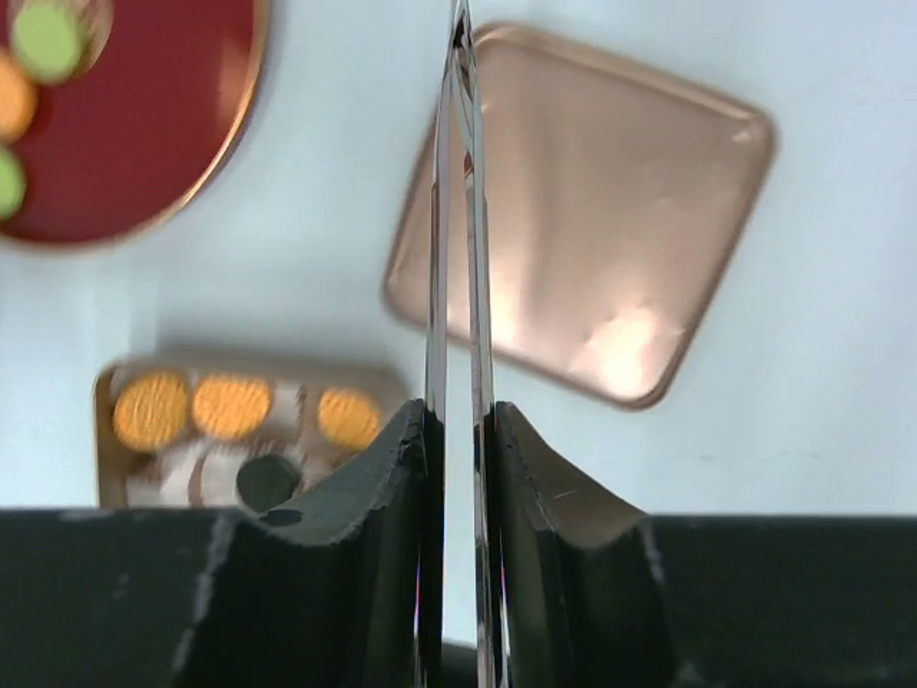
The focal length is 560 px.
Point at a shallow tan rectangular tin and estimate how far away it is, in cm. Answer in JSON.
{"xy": [625, 168], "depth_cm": 32.4}
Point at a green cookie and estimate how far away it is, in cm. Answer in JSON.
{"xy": [49, 36], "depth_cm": 34.9}
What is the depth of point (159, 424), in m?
0.36
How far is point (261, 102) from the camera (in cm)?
34.9
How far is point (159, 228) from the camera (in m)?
0.37
